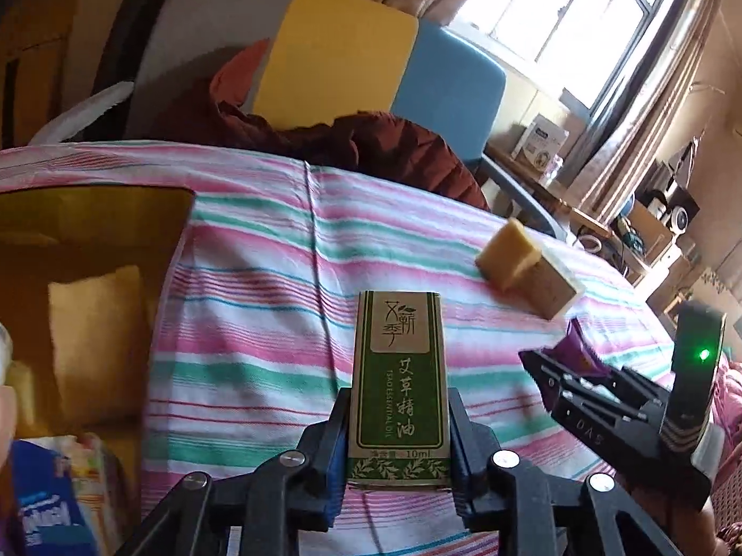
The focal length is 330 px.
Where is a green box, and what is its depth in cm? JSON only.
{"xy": [400, 402], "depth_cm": 9.5}
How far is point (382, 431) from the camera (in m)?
0.091
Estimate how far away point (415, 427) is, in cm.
9.1
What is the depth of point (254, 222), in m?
0.250
